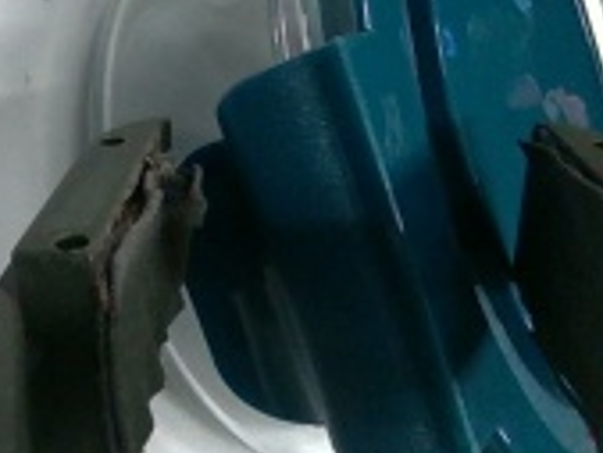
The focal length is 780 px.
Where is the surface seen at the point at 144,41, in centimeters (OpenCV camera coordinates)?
(-3.1, -3.7, 15.1)

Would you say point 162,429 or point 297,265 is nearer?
point 297,265

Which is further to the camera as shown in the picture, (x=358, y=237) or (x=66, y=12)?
(x=66, y=12)

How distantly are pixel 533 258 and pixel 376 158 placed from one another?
2.8 centimetres

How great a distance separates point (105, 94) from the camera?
14.4 centimetres

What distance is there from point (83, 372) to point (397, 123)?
0.04m

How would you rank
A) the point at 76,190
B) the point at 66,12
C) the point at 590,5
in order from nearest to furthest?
1. the point at 76,190
2. the point at 66,12
3. the point at 590,5

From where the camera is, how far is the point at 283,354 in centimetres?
9.8

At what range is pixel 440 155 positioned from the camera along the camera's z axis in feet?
0.32

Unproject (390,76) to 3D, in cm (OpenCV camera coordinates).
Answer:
(1.0, -1.8, 9.0)

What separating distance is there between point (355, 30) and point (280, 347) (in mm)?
40

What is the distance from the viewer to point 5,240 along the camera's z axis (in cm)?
12.2

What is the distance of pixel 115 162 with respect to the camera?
8.9 cm

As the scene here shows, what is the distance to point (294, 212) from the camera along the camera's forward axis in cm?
8.7

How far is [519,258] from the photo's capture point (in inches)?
4.03

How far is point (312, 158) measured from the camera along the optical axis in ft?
0.28

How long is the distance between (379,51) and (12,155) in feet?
0.22

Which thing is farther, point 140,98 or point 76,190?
point 140,98

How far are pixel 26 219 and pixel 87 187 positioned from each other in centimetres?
4.9

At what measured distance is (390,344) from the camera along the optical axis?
0.09 meters

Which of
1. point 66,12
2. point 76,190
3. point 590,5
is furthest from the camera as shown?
point 590,5

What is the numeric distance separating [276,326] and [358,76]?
0.03 meters

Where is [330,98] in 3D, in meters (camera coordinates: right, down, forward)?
(0.003, -0.014, 0.083)
